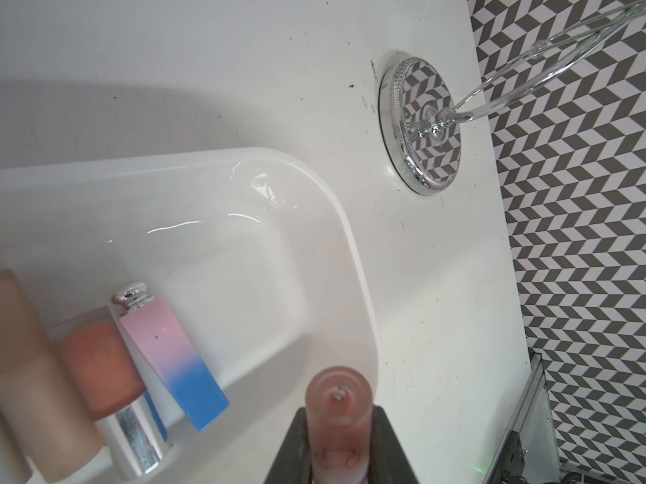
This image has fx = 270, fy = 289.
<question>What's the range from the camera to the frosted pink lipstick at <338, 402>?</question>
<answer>It's about 8.0 cm away.</answer>
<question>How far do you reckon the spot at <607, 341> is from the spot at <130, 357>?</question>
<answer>76.7 cm or so.</answer>
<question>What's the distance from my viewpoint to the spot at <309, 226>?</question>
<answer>Depth: 17.1 cm.</answer>
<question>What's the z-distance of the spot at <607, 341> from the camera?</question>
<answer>Its depth is about 51.1 cm.</answer>
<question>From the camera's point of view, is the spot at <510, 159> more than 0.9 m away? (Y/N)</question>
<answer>N</answer>
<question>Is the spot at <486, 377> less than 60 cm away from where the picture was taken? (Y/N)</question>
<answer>Y</answer>
